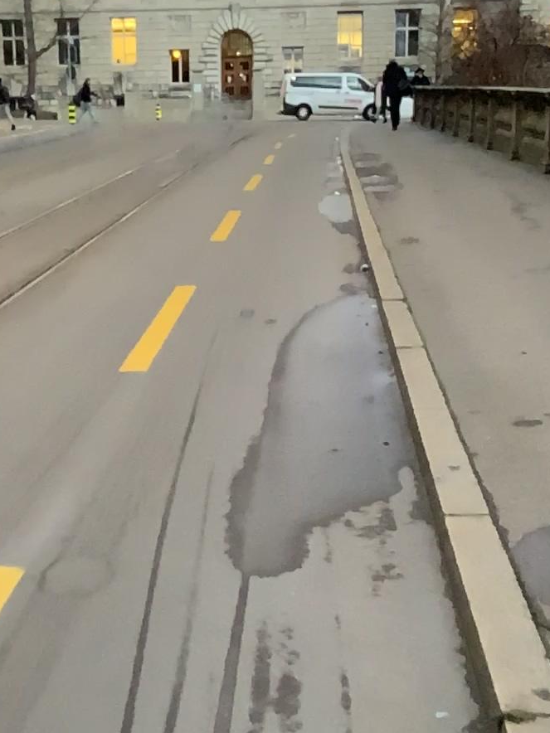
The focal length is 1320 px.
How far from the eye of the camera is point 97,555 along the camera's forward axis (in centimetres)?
426

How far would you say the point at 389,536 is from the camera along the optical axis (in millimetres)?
4393

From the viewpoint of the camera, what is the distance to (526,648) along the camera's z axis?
3329 millimetres

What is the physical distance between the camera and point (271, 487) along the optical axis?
4.93 metres
